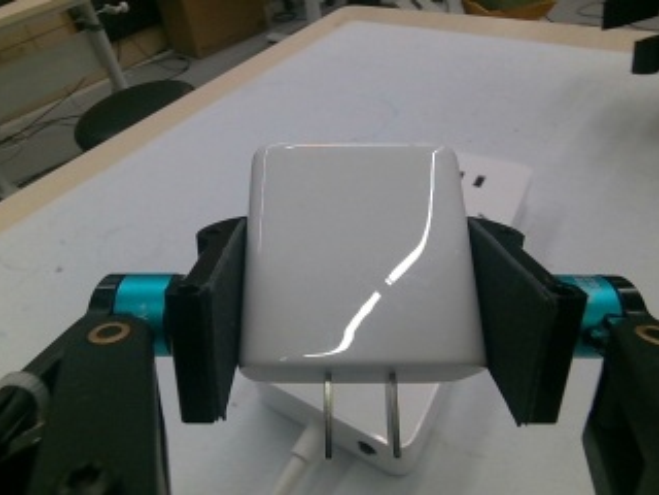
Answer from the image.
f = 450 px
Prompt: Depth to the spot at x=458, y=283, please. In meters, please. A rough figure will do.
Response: 0.08m

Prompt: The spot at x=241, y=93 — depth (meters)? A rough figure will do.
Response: 0.51m

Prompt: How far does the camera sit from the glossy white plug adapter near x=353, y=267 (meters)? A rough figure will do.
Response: 0.08m

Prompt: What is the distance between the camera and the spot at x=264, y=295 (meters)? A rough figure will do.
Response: 0.08m

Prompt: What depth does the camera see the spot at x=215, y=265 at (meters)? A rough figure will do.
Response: 0.07m

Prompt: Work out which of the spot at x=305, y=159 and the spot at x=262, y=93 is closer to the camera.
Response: the spot at x=305, y=159

